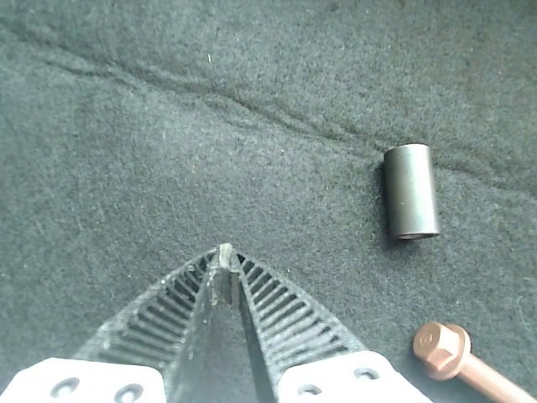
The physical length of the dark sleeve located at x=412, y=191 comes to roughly 33 mm.
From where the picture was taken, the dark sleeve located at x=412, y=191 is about 134 mm away.
